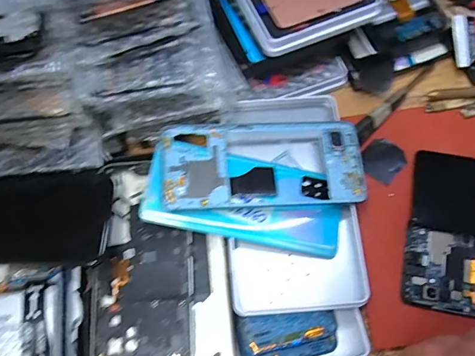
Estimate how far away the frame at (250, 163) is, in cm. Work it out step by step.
Opposite edges: (161, 169), (362, 161)
True size: about 16.1 cm
Apparent size = sqrt((362 - 161)^2 + (169 - 161)^2) = 201 px
Focal length: about 400 px
Depth = focal length * true size / apparent size = 400 * 16.1 / 201 = 32.0 cm
